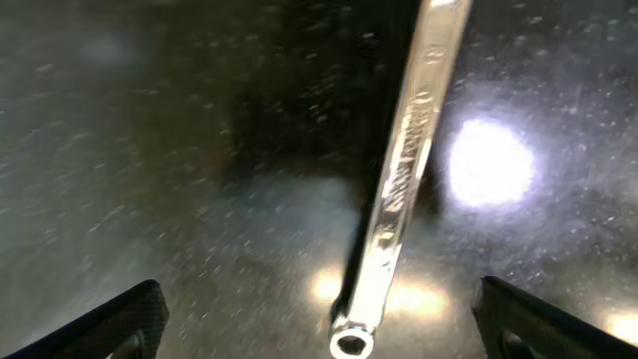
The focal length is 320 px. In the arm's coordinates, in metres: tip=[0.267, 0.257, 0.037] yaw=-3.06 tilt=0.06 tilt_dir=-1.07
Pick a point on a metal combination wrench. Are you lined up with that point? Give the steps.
Metal combination wrench: pixel (405, 179)
Going straight down, the gripper lands at: (320, 235)
Offset right in the picture ≈ 0.029 m
Offset up in the picture ≈ 0.028 m
Picture right, in the arm's axes = (cos(yaw), sin(yaw)) = (cos(-3.06), sin(-3.06)) = (-0.997, -0.082)
Picture up, in the arm's axes = (-sin(yaw), cos(yaw)) = (0.082, -0.997)
Move = offset right · picture right + offset up · picture up = 0.029 · (-0.997, -0.082) + 0.028 · (0.082, -0.997) = (-0.027, -0.030) m
Goal = tip + move = (0.267, 0.257) + (-0.027, -0.030) = (0.240, 0.227) m
Distance to move = √((-0.027)² + (-0.030)²) = 0.040 m
Lined up (within 0.02 m)? 0.040 ≥ 0.02, so no
